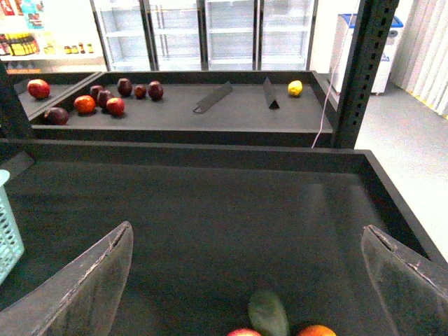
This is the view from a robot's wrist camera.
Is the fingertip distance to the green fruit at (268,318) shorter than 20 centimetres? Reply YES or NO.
NO

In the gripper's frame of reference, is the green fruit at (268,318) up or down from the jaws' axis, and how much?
33.8 centimetres down

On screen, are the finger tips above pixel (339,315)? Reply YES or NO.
YES

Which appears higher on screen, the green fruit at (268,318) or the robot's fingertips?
the robot's fingertips

